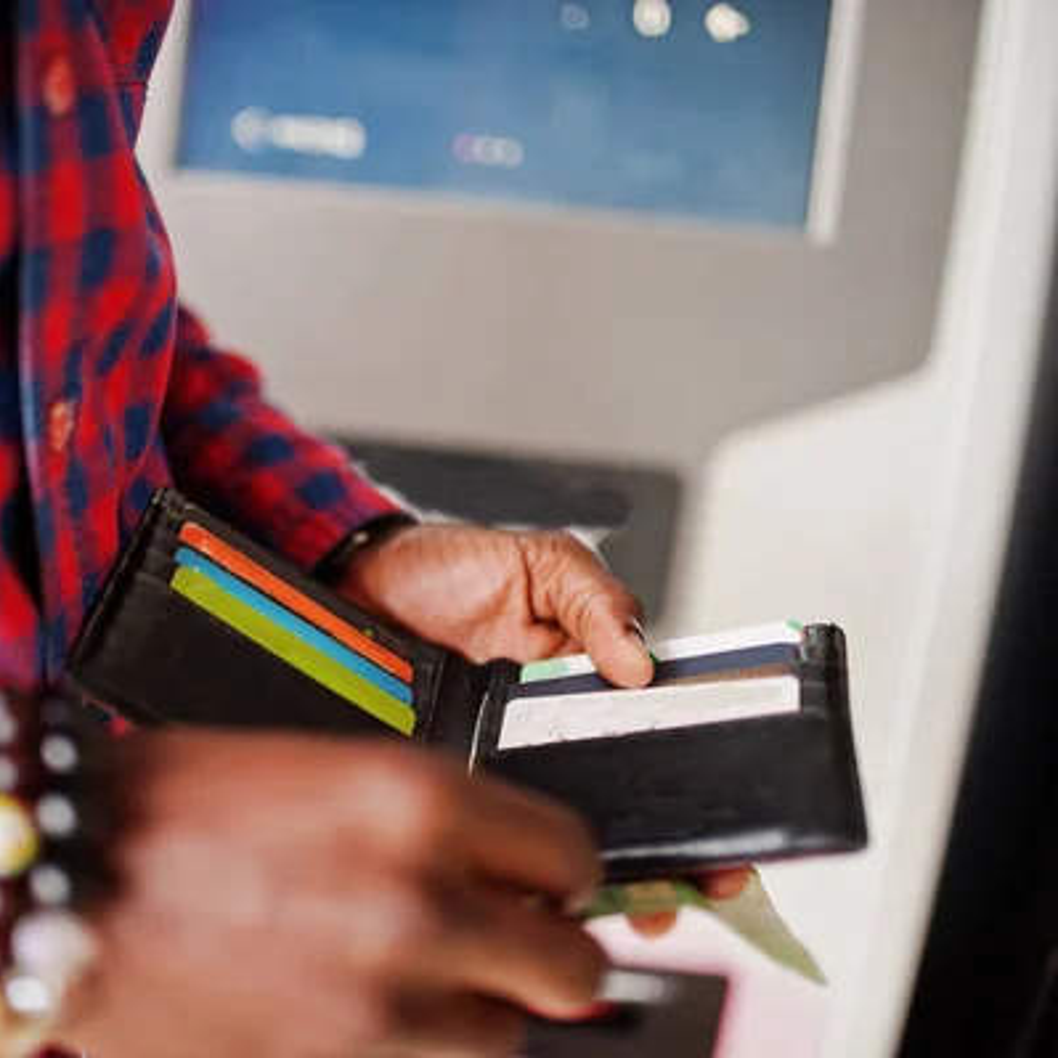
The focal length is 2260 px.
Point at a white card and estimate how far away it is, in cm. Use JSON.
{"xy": [643, 711], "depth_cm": 63.3}
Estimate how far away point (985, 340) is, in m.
0.82
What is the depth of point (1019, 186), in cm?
81.6
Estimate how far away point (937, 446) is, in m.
0.85
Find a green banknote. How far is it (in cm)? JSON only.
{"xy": [725, 910], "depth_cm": 59.9}
